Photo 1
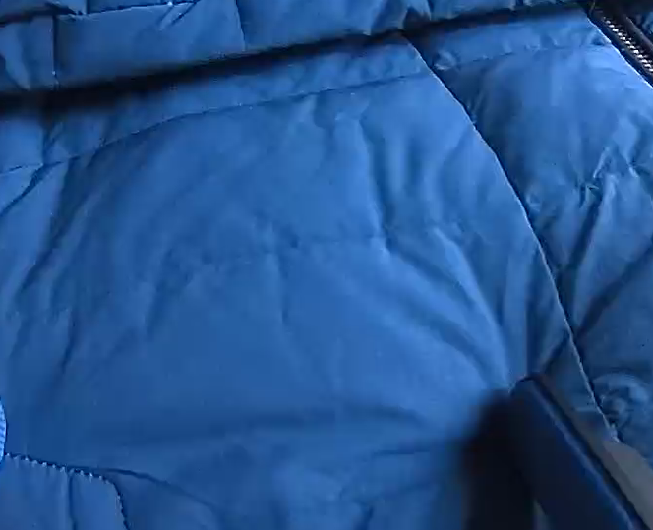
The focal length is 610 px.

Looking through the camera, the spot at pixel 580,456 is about 3.5 inches away.
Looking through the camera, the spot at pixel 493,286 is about 4.8 inches away.
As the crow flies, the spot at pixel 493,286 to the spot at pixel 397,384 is 1.1 inches.
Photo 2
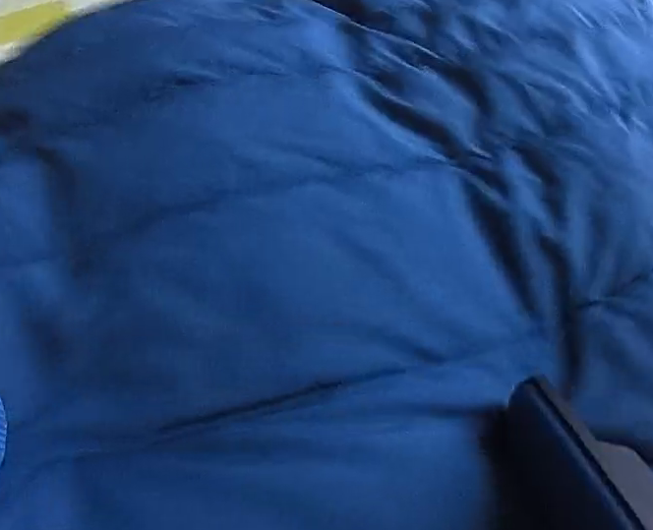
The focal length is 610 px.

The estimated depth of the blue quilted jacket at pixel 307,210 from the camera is 5.3 inches.
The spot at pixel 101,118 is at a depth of 6.3 inches.
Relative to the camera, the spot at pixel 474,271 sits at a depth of 5.1 inches.
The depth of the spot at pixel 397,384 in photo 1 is 4.4 inches.
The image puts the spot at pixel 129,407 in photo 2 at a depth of 4.3 inches.
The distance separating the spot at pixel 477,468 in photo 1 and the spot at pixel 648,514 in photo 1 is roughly 1.5 inches.
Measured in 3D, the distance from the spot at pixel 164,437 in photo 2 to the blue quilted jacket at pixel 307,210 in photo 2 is 2.3 inches.
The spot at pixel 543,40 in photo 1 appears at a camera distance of 6.4 inches.
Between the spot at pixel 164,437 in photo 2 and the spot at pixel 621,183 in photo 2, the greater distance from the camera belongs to the spot at pixel 621,183 in photo 2.
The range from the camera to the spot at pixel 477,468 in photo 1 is 4.2 inches.
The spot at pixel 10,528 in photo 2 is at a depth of 3.7 inches.
